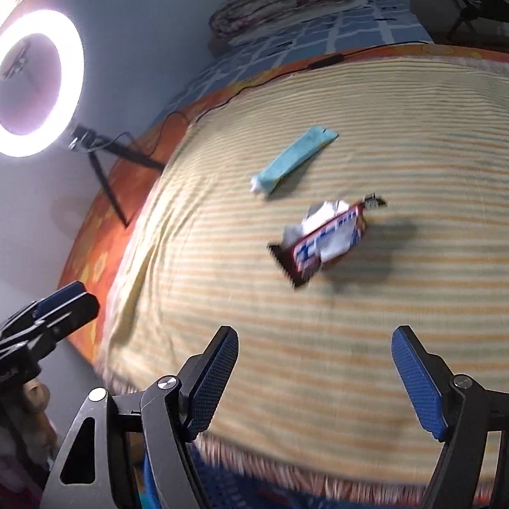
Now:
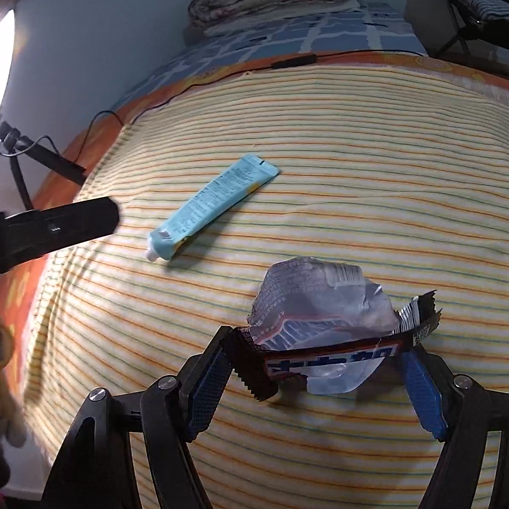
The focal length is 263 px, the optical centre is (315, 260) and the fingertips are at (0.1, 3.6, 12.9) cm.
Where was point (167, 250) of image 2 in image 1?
[270, 184]
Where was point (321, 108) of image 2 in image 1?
[355, 93]
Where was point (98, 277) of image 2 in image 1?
[201, 221]
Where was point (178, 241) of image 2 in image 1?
[277, 178]
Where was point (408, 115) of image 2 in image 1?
[418, 91]
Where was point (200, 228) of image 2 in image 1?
[291, 170]
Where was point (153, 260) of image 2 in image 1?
[257, 194]
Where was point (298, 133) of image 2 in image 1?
[343, 111]
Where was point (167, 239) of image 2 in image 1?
[269, 177]
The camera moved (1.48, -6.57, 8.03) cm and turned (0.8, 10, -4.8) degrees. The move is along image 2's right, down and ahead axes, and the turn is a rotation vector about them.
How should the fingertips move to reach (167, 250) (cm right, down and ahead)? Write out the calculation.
In image 1: (270, 184)
Lens distortion: large, but it mostly cancels out here
With the camera's turn undone = (270, 184) rotated by (-0.8, -10, 4.8) degrees = (228, 179)
Disparity in y = 179 - 250 = -71 px
Pixels from centre = 179 - 260 = -81 px
Depth = (focal length * move down - pixels from centre * move ahead) / disparity = (263 * (-6.57) - (-81) * 8.03) / (-71) = (-1727.91 - (-650.43)) / (-71) = -1077.48 / (-71) = 15.2 cm
Right of the camera ~ -9.6 cm
Down from the camera ~ -0.7 cm
Offset = (right, down, depth) - fingertips = (-9.6, -0.7, 15.2) - (0.1, 3.6, 12.9) = (-9.7, -4.3, 2.3) cm
Is that point where the fingertips would close? no
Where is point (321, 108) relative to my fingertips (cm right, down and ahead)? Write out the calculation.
In image 1: (355, 93)
Lens distortion: too large to triangulate
Estimated depth ~ 21.3 cm
Right of the camera ~ 0.6 cm
Down from the camera ~ -14.0 cm
Offset = (right, down, depth) - fingertips = (0.6, -14.0, 21.3) - (0.1, 3.6, 12.9) = (0.5, -17.6, 8.4) cm
Is that point where the fingertips would close? no
